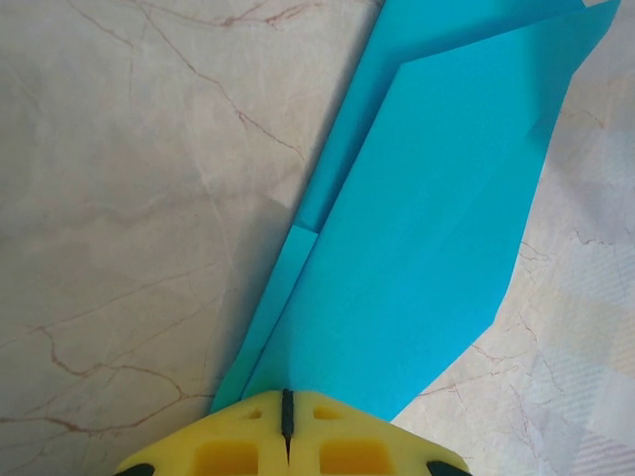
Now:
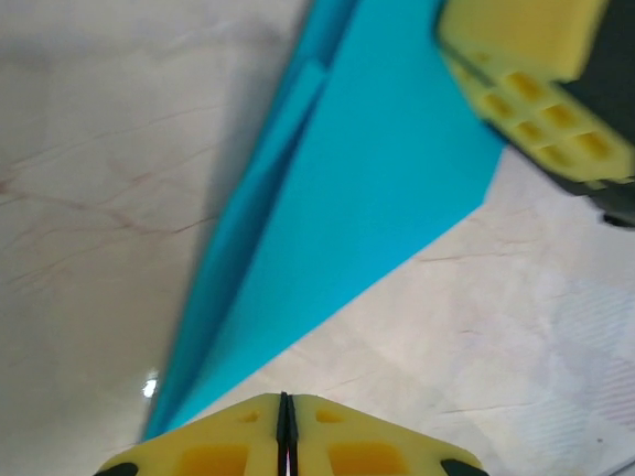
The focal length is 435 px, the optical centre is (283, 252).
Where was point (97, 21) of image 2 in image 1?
[41, 191]
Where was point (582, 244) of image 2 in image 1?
[568, 346]
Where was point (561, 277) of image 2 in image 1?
[549, 382]
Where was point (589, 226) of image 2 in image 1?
[574, 328]
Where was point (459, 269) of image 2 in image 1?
[453, 397]
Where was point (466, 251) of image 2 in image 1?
[461, 378]
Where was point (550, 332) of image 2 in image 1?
[538, 439]
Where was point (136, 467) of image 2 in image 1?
on the gripper
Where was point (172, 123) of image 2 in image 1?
[136, 300]
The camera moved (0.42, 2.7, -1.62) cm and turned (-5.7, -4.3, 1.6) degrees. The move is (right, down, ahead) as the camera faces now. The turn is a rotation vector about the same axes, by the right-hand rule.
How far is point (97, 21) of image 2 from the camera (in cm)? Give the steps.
Match in image 1: (41, 191)
Lens distortion: small
Corrected for the turn = (41, 191) rotated by (5.7, 4.3, -1.6) degrees = (76, 156)
Shift in y = 156 - 21 = 135 px
Pixels from centre = 156 - 252 = -96 px
Depth = (focal length * move down - pixels from centre * move ahead) / shift = (435 * 2.7 - (-96) * (-1.62)) / 135 = (1174.5 - 155.52) / 135 = 1018.98 / 135 = 7.5 cm
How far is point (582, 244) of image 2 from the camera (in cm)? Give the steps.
Match in image 1: (568, 346)
Lens distortion: small
Corrected for the turn = (568, 346) rotated by (5.7, 4.3, -1.6) degrees = (614, 297)
Shift in y = 297 - 244 = 53 px
Pixels from centre = 297 - 252 = 45 px
Depth = (focal length * move down - pixels from centre * move ahead) / shift = (435 * 2.7 - 45 * (-1.62)) / 53 = (1174.5 - (-72.9)) / 53 = 1247.4 / 53 = 23.5 cm
